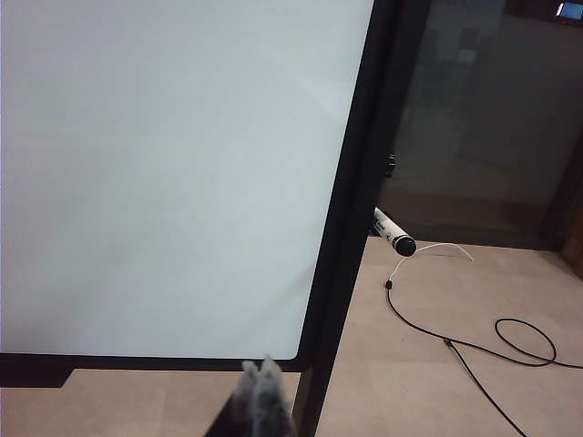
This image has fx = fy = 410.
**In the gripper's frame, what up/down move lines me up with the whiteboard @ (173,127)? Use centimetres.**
2.8 cm down

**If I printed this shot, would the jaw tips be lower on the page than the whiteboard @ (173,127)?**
yes

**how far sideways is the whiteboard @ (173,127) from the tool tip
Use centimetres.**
9.2 cm left

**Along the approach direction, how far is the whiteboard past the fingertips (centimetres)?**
24.8 cm

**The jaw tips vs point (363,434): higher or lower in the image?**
higher

